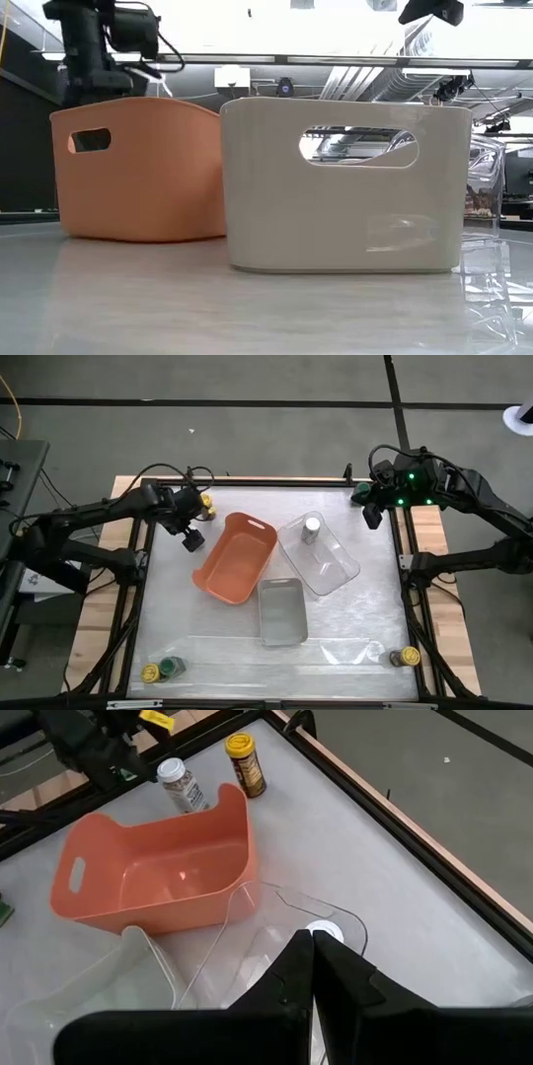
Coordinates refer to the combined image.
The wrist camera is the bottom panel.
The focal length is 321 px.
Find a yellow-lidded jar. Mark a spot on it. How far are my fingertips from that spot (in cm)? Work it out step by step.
Where the fingertips would meet: at (318, 942), depth ≈ 10.9 cm
Yellow-lidded jar: at (244, 761), depth ≈ 52.7 cm
Ahead = object depth − fingertip depth = 52.7 − 10.9 = 41.8 cm
Right of the fingertips ≈ -8.2 cm
Down from the fingertips ≈ -22.8 cm
Total distance = √(ahead² + right² + down²) = √(41.8² + (-8.2)² + (-22.8)²) = 48.3 cm
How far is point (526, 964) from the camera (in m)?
0.395
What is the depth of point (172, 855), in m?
0.564
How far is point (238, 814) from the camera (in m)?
0.498
